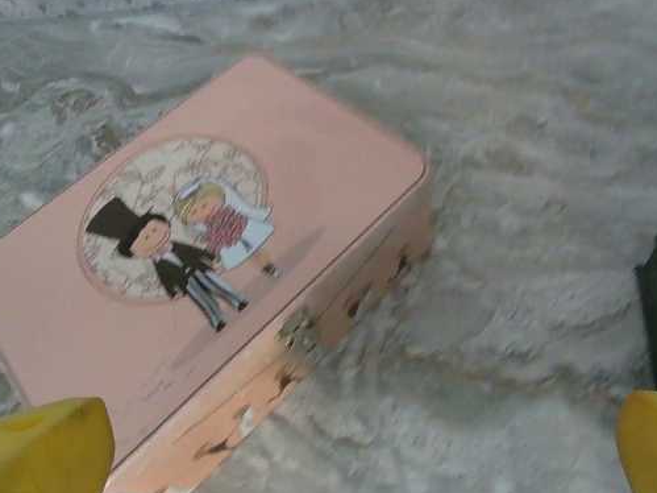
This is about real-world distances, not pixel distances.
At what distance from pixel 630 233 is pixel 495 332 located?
117mm

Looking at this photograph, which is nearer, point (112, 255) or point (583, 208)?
point (112, 255)

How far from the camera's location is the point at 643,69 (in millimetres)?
401

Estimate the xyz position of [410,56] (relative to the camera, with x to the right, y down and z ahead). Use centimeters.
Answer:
(7.5, -17.5, 46.3)

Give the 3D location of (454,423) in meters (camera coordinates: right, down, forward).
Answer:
(0.074, 0.103, 0.300)

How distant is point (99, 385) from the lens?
264 mm

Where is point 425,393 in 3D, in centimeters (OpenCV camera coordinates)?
(5.9, 8.9, 31.2)

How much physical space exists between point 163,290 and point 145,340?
0.092 feet

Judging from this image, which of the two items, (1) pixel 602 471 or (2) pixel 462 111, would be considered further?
(2) pixel 462 111

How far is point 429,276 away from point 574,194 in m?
0.122

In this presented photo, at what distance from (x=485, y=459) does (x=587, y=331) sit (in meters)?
0.100

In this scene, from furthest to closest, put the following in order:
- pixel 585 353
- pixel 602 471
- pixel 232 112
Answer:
1. pixel 232 112
2. pixel 585 353
3. pixel 602 471

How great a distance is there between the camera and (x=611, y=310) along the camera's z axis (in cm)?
31.2

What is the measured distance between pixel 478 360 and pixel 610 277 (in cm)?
10.3

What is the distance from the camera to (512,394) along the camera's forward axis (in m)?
0.300

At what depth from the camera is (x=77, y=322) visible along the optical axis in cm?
28.6

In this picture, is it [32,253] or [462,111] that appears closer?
[32,253]

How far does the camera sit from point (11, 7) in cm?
63.9

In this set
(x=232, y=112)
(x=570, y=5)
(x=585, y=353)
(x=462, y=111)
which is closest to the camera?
(x=585, y=353)

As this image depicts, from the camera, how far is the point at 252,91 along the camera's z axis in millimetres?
350

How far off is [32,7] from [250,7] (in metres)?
0.292

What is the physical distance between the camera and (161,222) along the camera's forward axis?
308 millimetres

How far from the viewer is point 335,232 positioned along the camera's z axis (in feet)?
0.920
